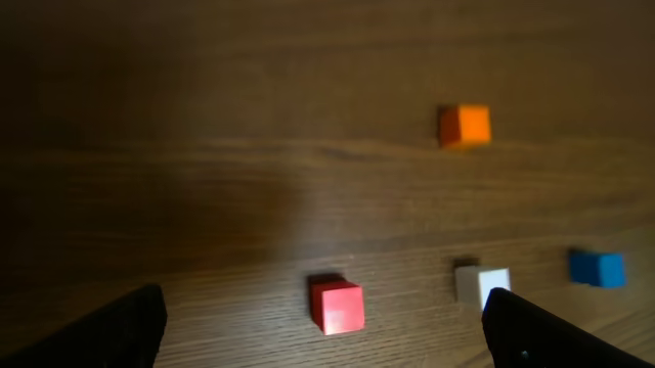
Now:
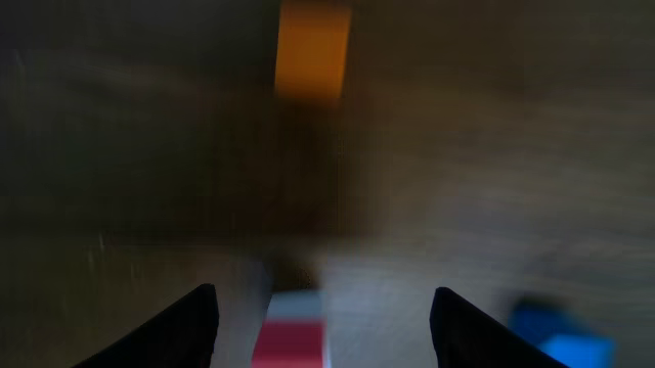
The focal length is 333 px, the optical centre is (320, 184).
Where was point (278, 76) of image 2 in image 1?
[463, 140]
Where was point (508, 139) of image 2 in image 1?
[546, 164]
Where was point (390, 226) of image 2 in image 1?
[508, 219]
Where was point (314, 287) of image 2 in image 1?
[480, 264]
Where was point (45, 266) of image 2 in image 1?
[320, 283]
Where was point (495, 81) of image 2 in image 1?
[533, 136]
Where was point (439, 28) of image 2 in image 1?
[504, 112]
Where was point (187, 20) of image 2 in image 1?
[388, 115]
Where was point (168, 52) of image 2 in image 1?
[381, 133]
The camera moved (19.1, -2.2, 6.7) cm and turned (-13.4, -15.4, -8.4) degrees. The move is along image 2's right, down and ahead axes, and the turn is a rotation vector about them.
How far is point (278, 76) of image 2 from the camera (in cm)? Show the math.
Match in image 1: (463, 140)
Lens distortion: small
Without the rotation = (463, 140) rotated by (13.4, 15.4, 8.4) degrees = (613, 75)
Shift in x = 613 − 278 = 335 px
Pixels from centre = 613 − 320 = 293 px
Depth = (focal length × move right − pixels from centre × move ahead) / shift = (333 × 19.1 − 293 × 6.7) / 335 = (6360.3 − 1963.1) / 335 = 4397.2 / 335 = 13.1 cm
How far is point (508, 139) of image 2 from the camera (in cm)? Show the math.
Match in image 1: (546, 164)
Lens distortion: small
Without the rotation = (546, 164) rotated by (13.4, 15.4, 8.4) degrees = (731, 119)
Shift in x = 731 − 508 = 223 px
Pixels from centre = 731 − 320 = 411 px
Depth = (focal length × move right − pixels from centre × move ahead) / shift = (333 × 19.1 − 411 × 6.7) / 223 = (6360.3 − 2753.7) / 223 = 3606.6 / 223 = 16.2 cm
